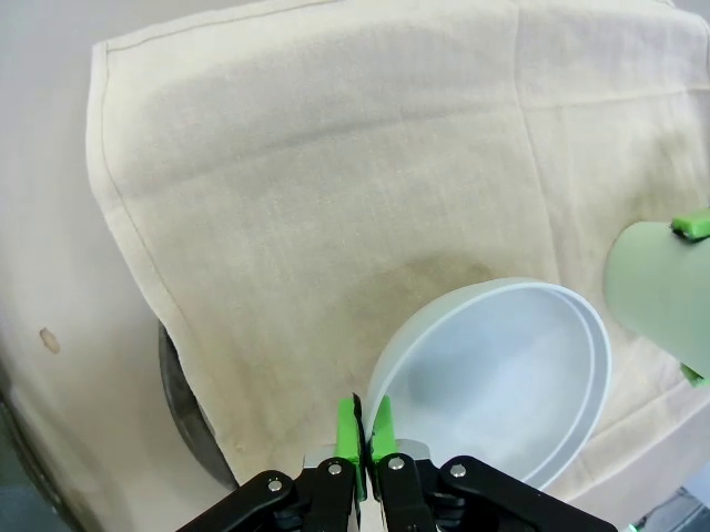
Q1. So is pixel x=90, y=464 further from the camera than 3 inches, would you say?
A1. Yes.

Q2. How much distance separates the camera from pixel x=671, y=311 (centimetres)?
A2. About 15.1 centimetres.

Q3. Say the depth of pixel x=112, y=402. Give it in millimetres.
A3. About 171 millimetres.

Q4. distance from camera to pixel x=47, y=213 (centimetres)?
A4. About 14.8 centimetres.

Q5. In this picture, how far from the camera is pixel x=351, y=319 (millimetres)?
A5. About 178 millimetres.

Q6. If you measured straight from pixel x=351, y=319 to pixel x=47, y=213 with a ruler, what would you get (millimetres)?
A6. About 152 millimetres.

